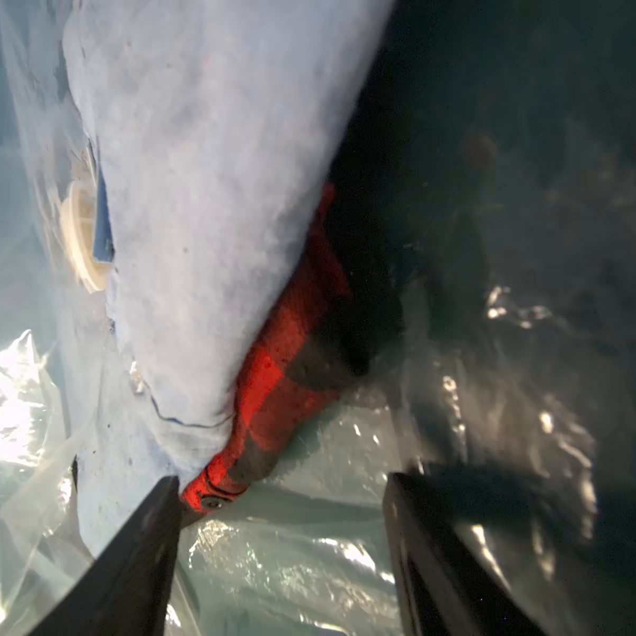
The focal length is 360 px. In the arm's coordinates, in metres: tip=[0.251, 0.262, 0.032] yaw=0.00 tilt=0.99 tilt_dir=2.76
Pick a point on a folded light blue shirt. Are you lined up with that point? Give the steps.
Folded light blue shirt: at (207, 221)
Spot straight below the gripper: (340, 475)
Error right in the image ≈ -0.003 m
Error up in the image ≈ 0.069 m
Image right, in the arm's axes = (cos(yaw), sin(yaw)) = (cos(0.00), sin(0.00)) = (1.000, 0.000)
Image up, in the arm's axes = (-sin(yaw), cos(yaw)) = (0.000, 1.000)
Move = error right × image right + error up × image up = -0.003 × (1.000, 0.000) + 0.069 × (0.000, 1.000) = (-0.003, 0.069) m
Target = tip + move = (0.251, 0.262) + (-0.003, 0.069) = (0.248, 0.331) m
Distance to move = √((-0.003)² + 0.069²) = 0.069 m
Lined up (within 0.02 m)? 0.069 ≥ 0.02, so no
